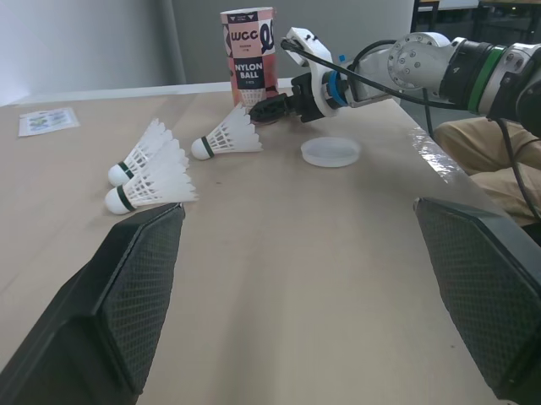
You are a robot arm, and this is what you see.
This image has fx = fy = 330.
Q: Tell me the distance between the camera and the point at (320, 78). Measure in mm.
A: about 404mm
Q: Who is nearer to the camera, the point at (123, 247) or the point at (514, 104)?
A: the point at (123, 247)
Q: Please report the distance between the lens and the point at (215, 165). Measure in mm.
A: about 401mm
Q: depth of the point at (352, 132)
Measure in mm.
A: about 454mm
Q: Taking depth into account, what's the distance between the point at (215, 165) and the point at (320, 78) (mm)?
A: about 166mm
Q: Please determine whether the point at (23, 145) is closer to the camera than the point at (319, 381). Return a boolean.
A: false
